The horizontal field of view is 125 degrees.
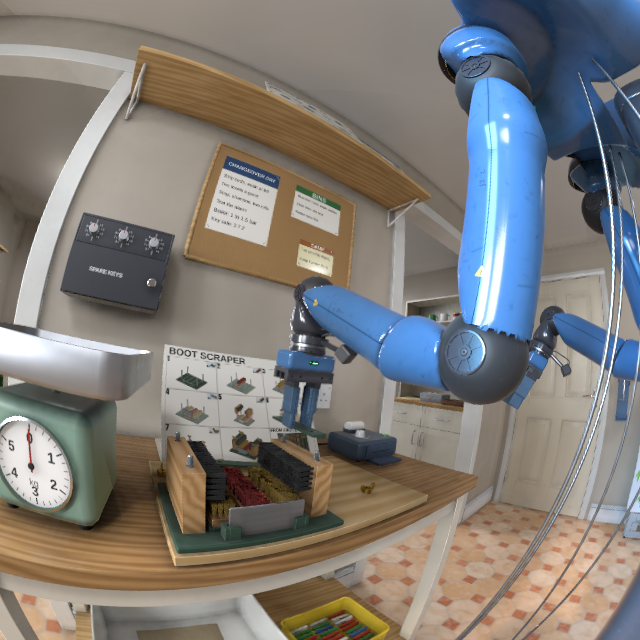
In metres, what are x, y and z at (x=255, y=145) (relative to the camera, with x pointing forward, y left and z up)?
(0.914, 0.234, 0.632)

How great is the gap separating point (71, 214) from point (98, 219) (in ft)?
0.505

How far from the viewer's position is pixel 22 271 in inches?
88.62

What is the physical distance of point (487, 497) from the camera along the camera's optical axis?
194.8 centimetres

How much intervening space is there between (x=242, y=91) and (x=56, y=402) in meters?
0.900

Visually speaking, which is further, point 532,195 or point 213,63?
point 213,63

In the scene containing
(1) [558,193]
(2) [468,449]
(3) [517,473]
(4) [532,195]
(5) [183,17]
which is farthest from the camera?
(3) [517,473]

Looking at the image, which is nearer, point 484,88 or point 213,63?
point 484,88

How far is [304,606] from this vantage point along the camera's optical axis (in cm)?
70.4

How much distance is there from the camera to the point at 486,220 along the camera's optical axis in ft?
0.773

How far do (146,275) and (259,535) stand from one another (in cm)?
59.7

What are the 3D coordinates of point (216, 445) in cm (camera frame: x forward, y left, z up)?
(60.9, 24.1, -29.2)

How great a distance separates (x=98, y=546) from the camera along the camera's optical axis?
0.664ft

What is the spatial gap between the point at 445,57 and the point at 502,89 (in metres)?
0.153

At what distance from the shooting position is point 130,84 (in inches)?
24.20

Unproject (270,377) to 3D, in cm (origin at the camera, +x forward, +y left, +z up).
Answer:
(81.2, 14.0, -16.3)

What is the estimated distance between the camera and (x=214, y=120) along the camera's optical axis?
0.794 metres

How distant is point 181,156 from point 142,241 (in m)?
0.357

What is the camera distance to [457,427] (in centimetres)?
206.7

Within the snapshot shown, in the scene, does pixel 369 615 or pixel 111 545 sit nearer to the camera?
pixel 111 545

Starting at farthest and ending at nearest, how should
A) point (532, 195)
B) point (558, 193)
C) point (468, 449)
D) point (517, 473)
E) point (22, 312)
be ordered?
point (517, 473)
point (468, 449)
point (558, 193)
point (22, 312)
point (532, 195)

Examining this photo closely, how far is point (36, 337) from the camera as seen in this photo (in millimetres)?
194

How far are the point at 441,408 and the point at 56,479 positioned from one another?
2.466m
